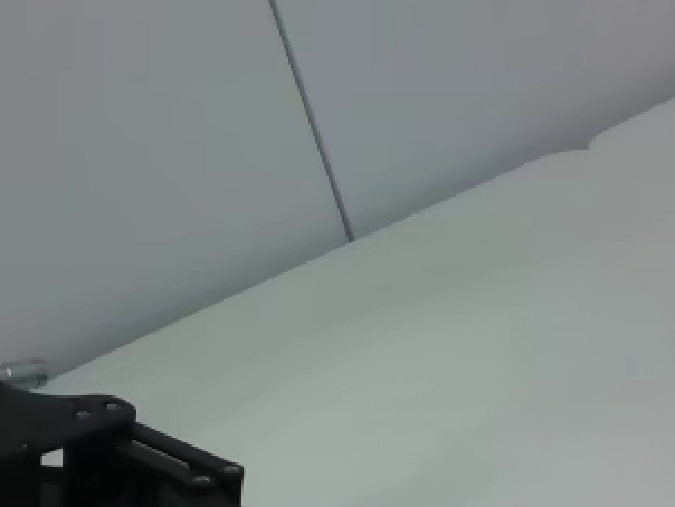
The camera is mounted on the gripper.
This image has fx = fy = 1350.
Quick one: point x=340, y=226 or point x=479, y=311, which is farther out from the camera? Point x=340, y=226 sits farther back.
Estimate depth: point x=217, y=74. About 886mm from the camera.
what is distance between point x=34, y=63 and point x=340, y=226 About 240mm apart.
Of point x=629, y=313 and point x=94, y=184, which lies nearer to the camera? Point x=629, y=313, it seems.
